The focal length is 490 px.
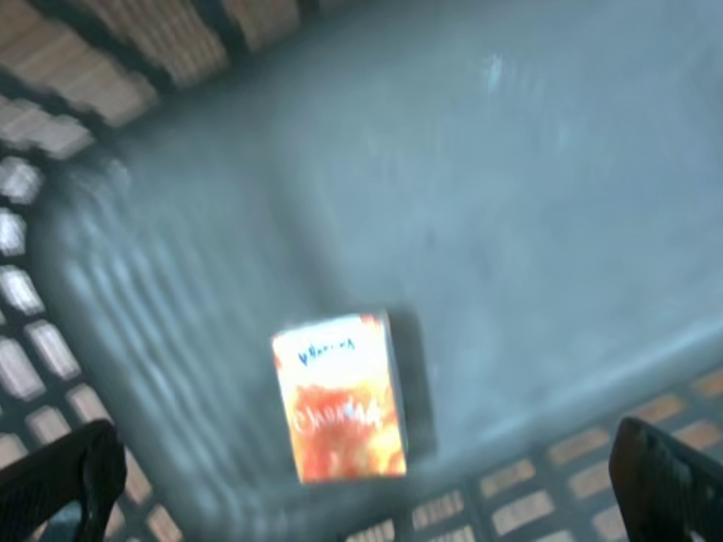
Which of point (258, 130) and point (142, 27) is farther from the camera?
point (258, 130)

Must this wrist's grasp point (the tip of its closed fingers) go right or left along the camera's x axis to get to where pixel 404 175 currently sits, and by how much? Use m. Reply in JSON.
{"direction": "right", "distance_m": 0.020}

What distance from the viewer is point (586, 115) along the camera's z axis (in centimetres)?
22.7

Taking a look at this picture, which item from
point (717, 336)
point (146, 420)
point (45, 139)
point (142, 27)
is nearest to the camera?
point (142, 27)

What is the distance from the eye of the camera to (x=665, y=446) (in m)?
0.08

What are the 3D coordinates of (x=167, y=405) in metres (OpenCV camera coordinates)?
(-0.102, 0.071, 0.259)

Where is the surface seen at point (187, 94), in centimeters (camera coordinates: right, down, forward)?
(-8.0, -8.2, 22.6)

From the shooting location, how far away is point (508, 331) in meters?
0.24

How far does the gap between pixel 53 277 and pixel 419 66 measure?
20.7 cm

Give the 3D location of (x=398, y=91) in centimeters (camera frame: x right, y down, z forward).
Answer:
(1.7, -8.5, 23.0)

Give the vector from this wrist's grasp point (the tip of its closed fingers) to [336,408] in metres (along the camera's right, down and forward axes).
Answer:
(-0.012, 0.030, 0.130)

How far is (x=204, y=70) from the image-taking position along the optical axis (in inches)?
8.55

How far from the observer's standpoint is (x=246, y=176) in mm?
240

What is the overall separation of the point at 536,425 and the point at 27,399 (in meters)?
0.23

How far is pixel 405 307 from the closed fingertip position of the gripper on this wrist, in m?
0.15

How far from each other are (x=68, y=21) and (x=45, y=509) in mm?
149

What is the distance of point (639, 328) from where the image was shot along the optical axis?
236 millimetres

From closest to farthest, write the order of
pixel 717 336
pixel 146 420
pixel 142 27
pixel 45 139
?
pixel 142 27 < pixel 45 139 < pixel 717 336 < pixel 146 420

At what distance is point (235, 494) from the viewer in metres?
0.26

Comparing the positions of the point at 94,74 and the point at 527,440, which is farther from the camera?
the point at 527,440

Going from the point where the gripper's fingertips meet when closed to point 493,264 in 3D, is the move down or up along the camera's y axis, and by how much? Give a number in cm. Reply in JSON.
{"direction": "up", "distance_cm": 3.7}

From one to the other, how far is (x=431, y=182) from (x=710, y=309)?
148 millimetres

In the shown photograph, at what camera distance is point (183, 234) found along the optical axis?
0.25 meters

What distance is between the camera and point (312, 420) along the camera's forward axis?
0.745ft

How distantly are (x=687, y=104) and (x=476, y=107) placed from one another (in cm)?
9.7

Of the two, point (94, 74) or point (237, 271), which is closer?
point (94, 74)

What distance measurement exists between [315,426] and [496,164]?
0.492ft
